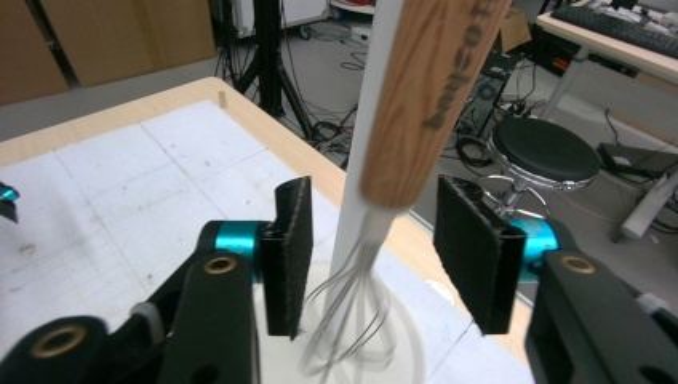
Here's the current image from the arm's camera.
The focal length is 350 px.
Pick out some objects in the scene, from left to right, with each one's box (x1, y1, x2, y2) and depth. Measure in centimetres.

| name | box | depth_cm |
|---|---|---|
| cardboard box | [42, 0, 216, 86] | 167.3 |
| black tripod stand | [233, 0, 312, 139] | 150.3 |
| white stand | [254, 264, 425, 384] | 34.4 |
| black round stool | [488, 118, 600, 218] | 101.2 |
| cardboard box | [493, 8, 531, 53] | 239.0 |
| white desk | [537, 13, 678, 118] | 108.7 |
| black keyboard | [552, 6, 678, 59] | 120.1 |

